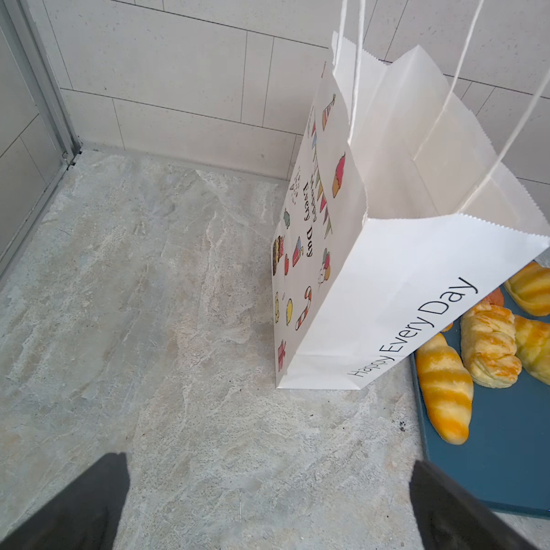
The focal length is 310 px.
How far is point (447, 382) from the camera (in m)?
0.38
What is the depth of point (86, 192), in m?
0.49
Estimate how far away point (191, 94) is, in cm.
49.6
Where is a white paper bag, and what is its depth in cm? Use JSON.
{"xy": [384, 262], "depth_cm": 18.5}
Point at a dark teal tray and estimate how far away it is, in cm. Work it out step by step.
Pixel: (540, 461)
Edges: (516, 513), (536, 380)
Size in the image = sqrt((536 - 516)**2 + (513 - 380)**2) = 134 px
Actual size ~ 17.4 cm
Depth = focal length * actual size / size in the image = 310 * 17.4 / 134 = 40.3 cm
